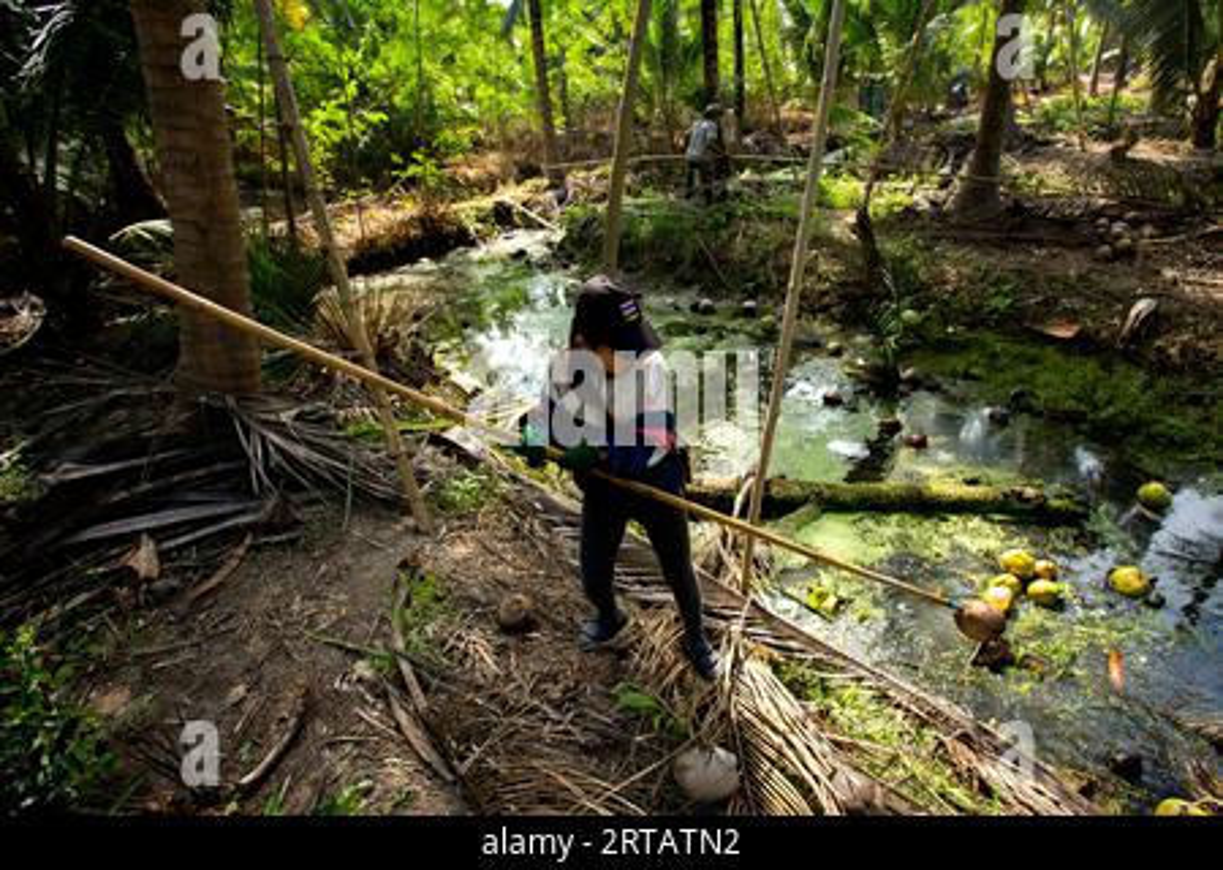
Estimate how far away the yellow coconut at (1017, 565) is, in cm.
385.1
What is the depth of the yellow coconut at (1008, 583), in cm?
375.2
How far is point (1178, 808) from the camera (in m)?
2.551
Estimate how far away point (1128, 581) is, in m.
3.695
